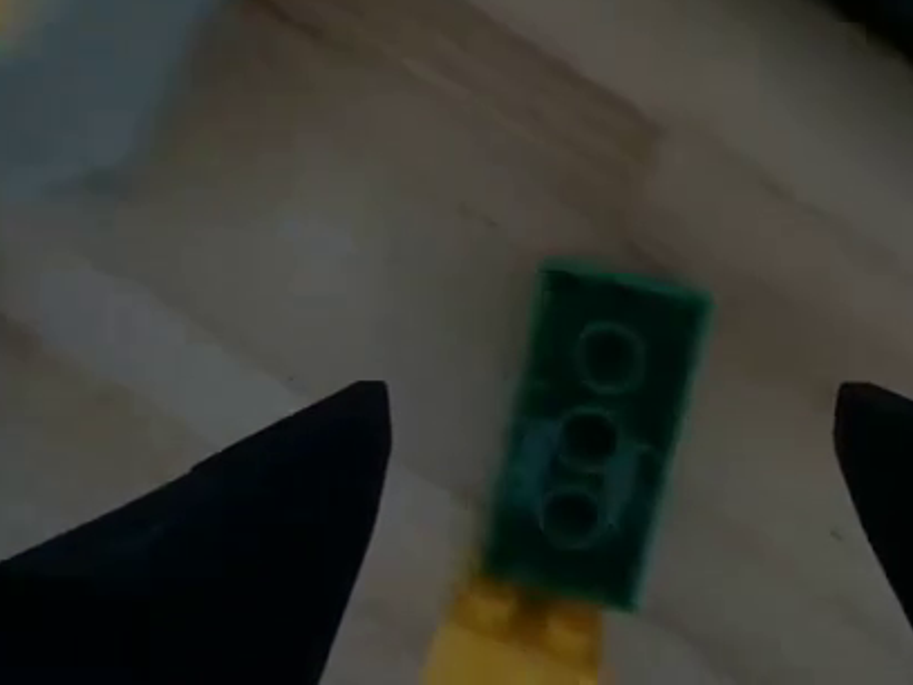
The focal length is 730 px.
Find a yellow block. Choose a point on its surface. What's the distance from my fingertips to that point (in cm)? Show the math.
Where the fingertips would meet: pixel (619, 410), depth ≈ 10.9 cm
Yellow block: pixel (520, 632), depth ≈ 13.9 cm
Ahead = object depth - fingertip depth = 13.9 - 10.9 = 3.0 cm
Right of the fingertips ≈ -1.6 cm
Down from the fingertips ≈ 4.8 cm
Distance = √(ahead² + right² + down²) = √(3.0² + (-1.6)² + 4.8²) = 5.9 cm
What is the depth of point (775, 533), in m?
0.16
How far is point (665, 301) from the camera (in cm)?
13.7
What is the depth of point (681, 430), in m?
0.16
